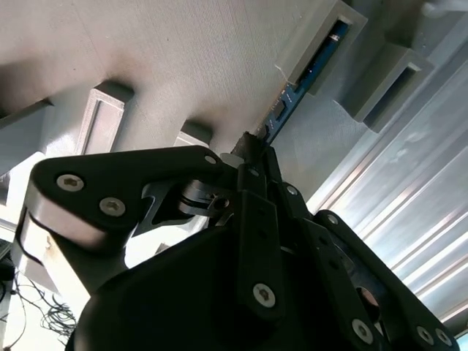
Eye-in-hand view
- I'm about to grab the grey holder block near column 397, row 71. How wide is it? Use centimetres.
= 2.4
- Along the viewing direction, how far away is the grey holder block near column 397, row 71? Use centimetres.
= 12.1
